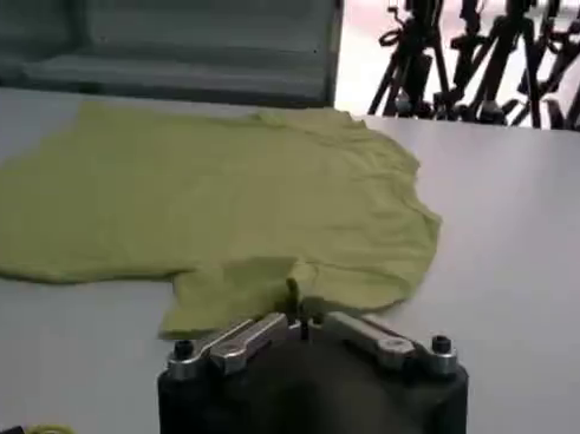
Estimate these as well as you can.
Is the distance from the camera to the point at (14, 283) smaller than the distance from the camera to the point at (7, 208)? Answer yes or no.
yes
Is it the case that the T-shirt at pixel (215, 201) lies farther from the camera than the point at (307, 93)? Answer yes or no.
no
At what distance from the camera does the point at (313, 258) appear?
approximately 0.346 m
